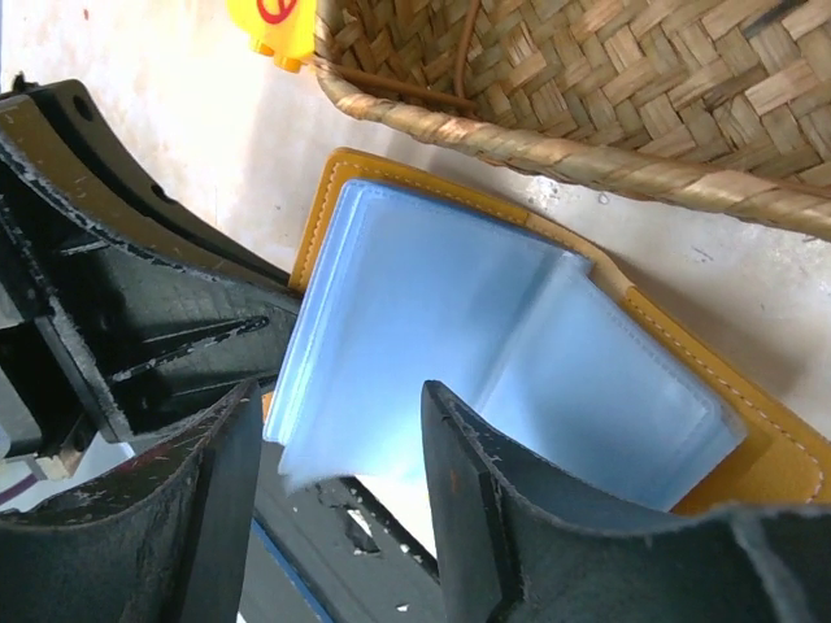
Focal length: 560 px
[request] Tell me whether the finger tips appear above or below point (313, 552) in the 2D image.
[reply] above
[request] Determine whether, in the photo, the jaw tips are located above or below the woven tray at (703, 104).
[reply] below
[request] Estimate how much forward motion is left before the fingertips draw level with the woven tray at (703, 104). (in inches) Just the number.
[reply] 1.4
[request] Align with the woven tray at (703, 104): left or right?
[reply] right
